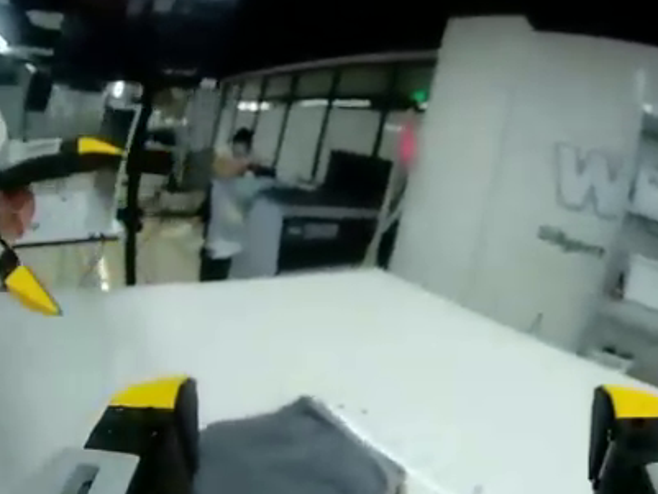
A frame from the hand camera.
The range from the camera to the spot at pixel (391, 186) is 110.5 in.
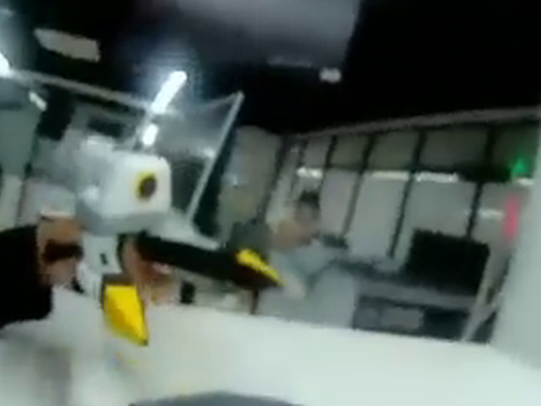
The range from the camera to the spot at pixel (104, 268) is 12.5 in.
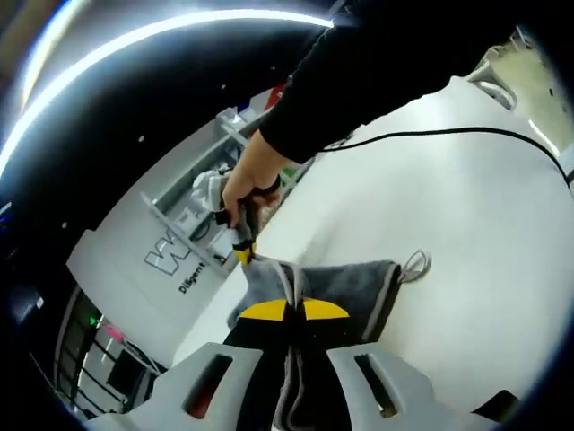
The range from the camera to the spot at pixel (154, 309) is 71.4 in.
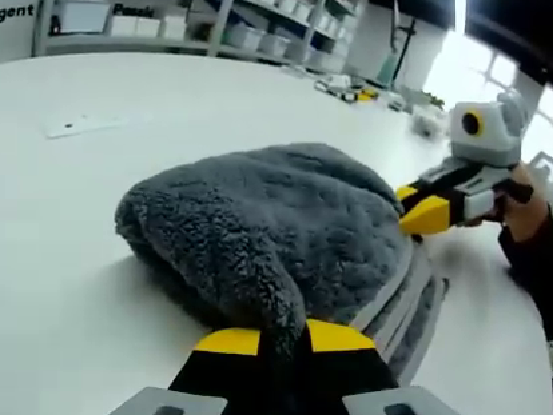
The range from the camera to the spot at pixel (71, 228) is 6.2 in.
